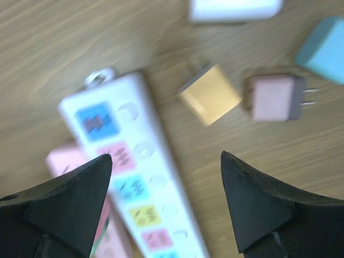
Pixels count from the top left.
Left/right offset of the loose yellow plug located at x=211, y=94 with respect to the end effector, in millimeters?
right: 40 millimeters
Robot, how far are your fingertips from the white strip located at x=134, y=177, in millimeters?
approximately 91 millimeters
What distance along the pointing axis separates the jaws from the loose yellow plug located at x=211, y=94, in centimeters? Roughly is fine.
approximately 7 centimeters
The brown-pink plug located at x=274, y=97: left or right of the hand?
right
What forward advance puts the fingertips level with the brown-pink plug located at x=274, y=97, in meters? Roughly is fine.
approximately 0.06 meters
